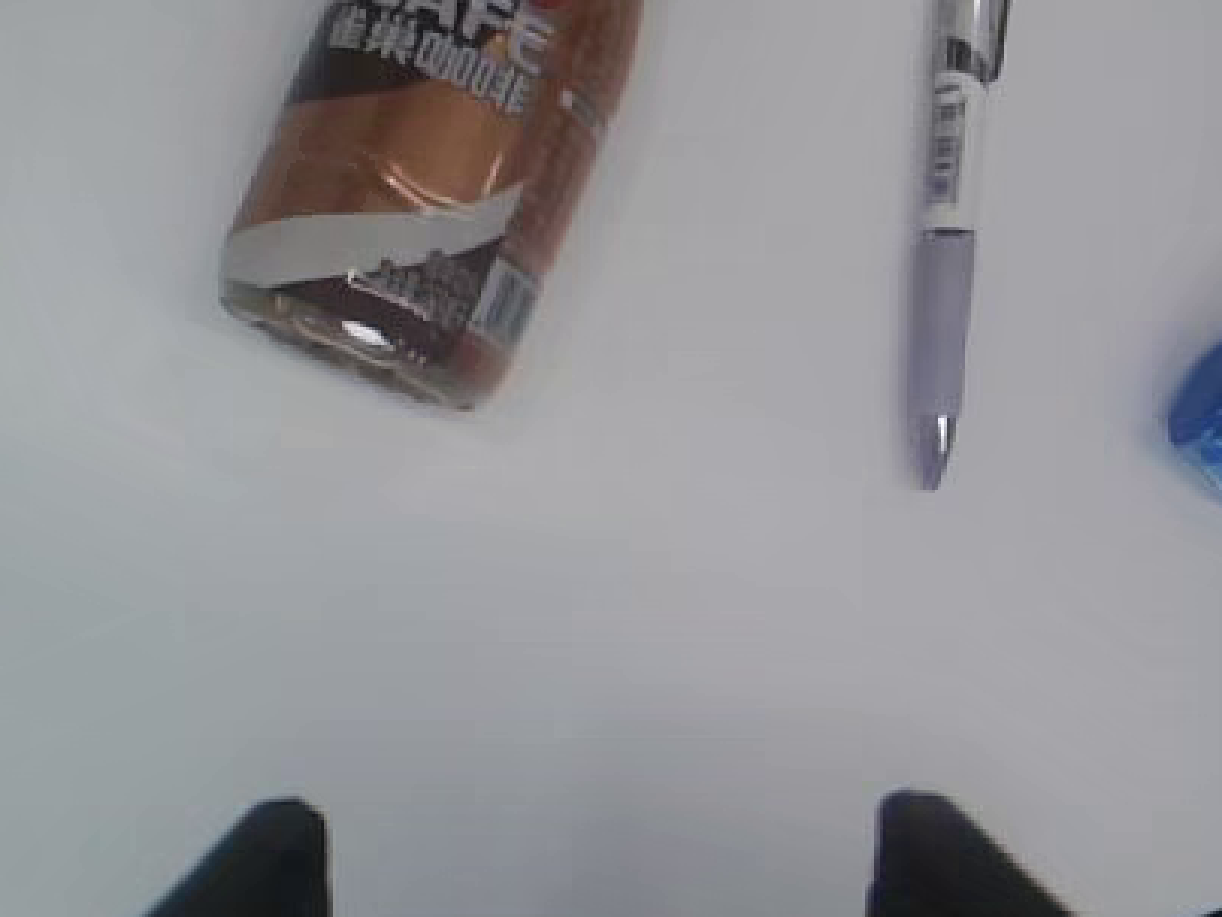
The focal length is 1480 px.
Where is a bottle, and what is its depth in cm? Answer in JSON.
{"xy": [406, 213], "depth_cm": 25.7}
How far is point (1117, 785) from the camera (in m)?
0.334
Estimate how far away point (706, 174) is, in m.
0.320
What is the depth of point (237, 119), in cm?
30.9
